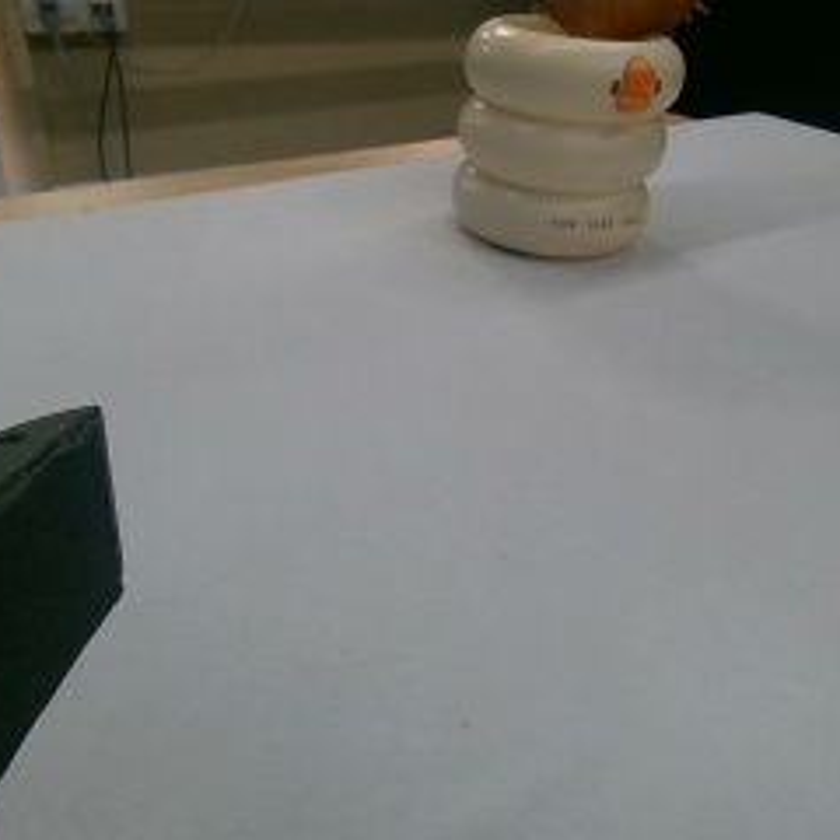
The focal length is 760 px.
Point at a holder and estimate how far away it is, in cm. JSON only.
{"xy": [568, 138], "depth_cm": 34.5}
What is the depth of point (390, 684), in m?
0.173
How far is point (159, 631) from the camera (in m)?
0.182
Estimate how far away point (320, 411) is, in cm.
26.0
